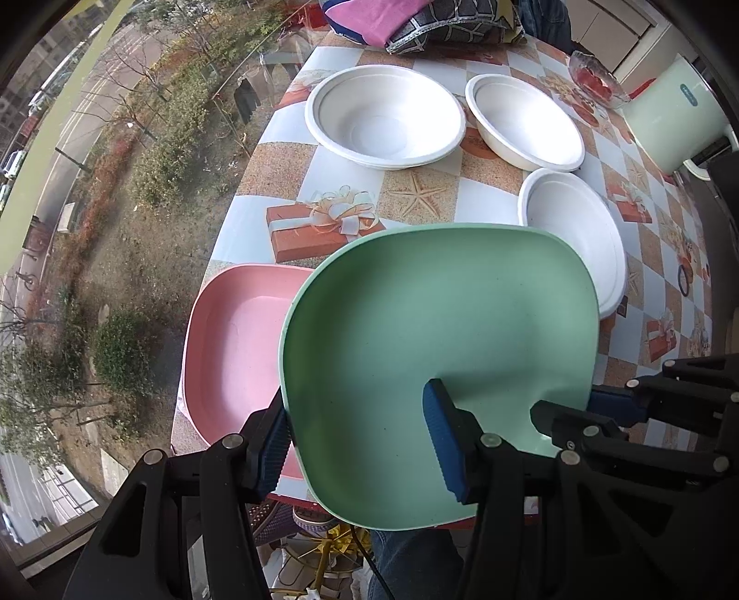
<question>Find the table. Give the pixel, then the depth in mm.</question>
<answer>(x=420, y=194), 218 mm</answer>
<question>Distance from the pink plate at (x=235, y=350) to the spot at pixel (x=596, y=201) (mm)? No need to be exact.</question>
<answer>About 329 mm</answer>
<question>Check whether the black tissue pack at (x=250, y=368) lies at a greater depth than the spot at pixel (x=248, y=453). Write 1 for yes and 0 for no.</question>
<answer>There isn't a black tissue pack in this view.</answer>
